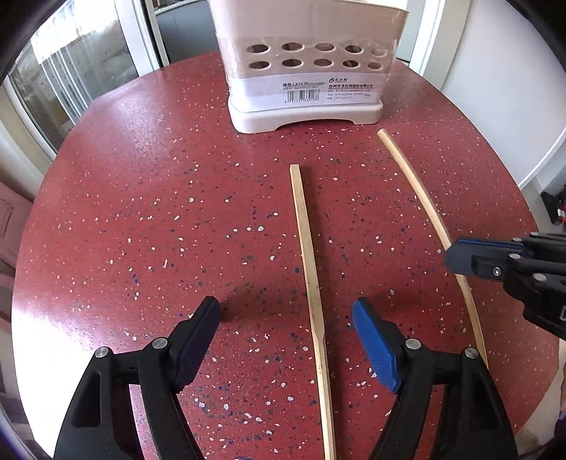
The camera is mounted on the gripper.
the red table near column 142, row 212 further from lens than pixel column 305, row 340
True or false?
true
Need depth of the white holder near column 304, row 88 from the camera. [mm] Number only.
146
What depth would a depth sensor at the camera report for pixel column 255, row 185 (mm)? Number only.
155
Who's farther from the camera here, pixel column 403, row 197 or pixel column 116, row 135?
pixel column 116, row 135
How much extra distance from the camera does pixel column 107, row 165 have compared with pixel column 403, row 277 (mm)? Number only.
53
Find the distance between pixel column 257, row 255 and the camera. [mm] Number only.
133
